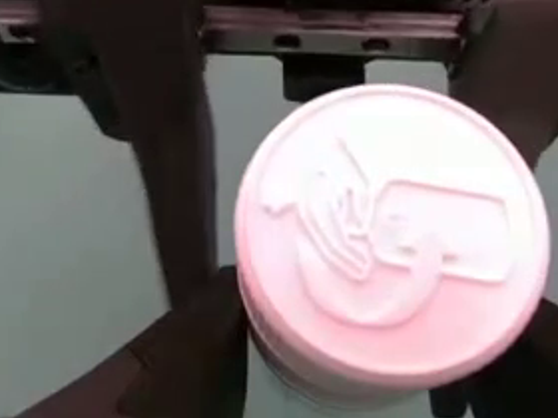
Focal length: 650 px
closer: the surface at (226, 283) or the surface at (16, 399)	the surface at (226, 283)
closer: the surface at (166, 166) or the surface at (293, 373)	the surface at (293, 373)
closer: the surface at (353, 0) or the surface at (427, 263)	the surface at (427, 263)
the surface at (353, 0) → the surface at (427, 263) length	8.9 centimeters
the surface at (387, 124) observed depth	7.9 centimeters
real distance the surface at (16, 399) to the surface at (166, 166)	11.8 centimeters
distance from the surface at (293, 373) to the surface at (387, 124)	3.3 centimeters
